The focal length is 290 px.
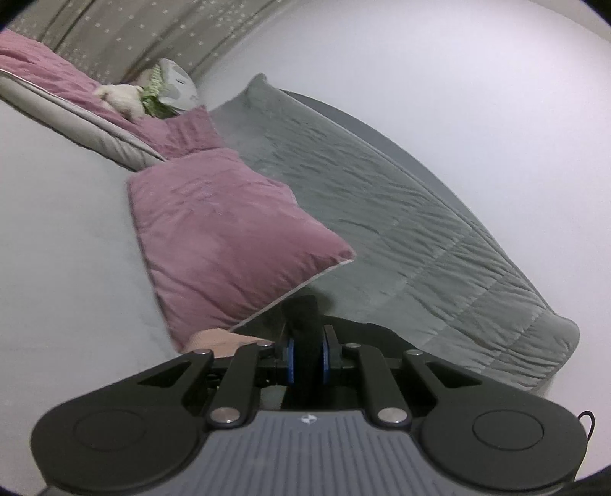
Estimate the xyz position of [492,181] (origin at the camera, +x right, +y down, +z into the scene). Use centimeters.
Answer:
(54.5, -23.8, 68.4)

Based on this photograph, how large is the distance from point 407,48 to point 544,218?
99.0 cm

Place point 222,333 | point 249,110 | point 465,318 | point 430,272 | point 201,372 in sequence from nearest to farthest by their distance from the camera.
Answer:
point 201,372 < point 222,333 < point 465,318 < point 430,272 < point 249,110

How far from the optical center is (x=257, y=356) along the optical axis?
96 millimetres

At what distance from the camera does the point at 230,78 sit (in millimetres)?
1676

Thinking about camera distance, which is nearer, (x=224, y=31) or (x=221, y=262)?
(x=221, y=262)

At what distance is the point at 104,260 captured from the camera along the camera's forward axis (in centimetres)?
47.9

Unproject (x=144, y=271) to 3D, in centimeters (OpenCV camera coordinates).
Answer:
(-36.8, 2.0, 56.3)

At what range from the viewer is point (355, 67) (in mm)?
1106

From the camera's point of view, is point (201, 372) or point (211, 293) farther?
point (211, 293)

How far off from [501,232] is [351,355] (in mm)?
747

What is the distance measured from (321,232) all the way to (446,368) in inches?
19.25

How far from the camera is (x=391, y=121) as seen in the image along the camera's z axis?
916mm

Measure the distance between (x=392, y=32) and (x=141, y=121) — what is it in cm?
129.9

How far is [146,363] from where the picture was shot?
40.8cm

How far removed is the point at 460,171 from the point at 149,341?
0.916 metres

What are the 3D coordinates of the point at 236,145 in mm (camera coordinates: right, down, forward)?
(-302, -494, 1100)

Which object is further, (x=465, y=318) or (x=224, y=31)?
(x=224, y=31)

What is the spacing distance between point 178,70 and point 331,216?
176.4 centimetres

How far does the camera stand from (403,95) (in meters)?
0.925

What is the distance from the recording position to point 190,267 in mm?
519

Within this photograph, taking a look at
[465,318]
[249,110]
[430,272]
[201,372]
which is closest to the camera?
[201,372]

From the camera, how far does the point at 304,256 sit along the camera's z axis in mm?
533
